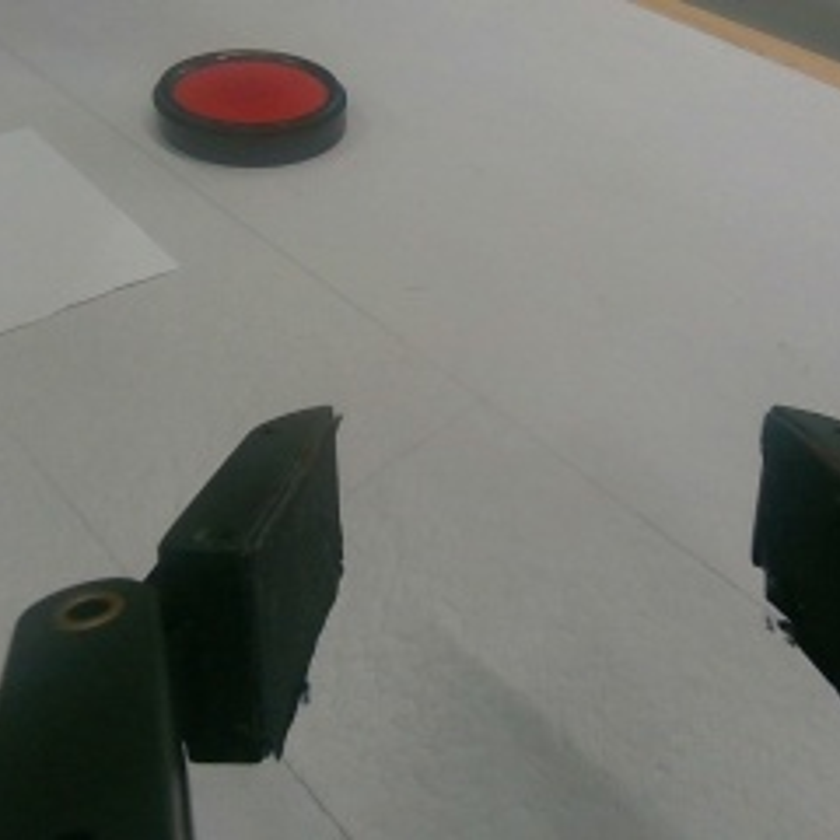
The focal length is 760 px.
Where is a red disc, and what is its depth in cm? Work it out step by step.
Position in the image: (253, 92)
Opposite edges: (173, 92), (327, 92)
Span in pixels = 327 - 173 = 154 px
Real span ≈ 5.5 cm
Depth = focal length * real span / span in pixels = 760 * 5.5 / 154 = 27.1 cm
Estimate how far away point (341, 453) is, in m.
0.182
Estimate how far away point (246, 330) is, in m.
0.208
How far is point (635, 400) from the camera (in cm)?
20.5
